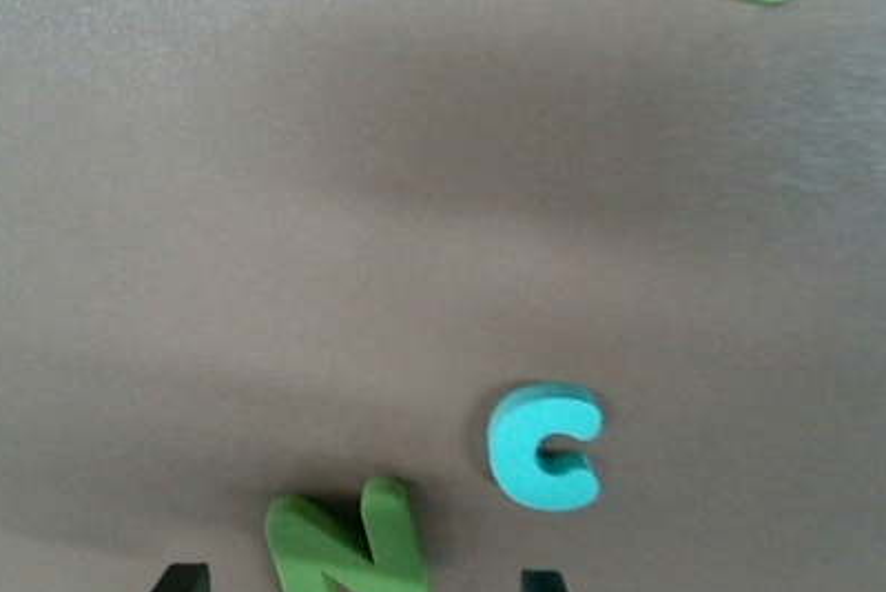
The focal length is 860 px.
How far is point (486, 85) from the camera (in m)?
0.156
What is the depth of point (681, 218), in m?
0.163
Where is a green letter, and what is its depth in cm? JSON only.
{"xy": [317, 555], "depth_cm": 17.7}
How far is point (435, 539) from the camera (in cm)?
18.4
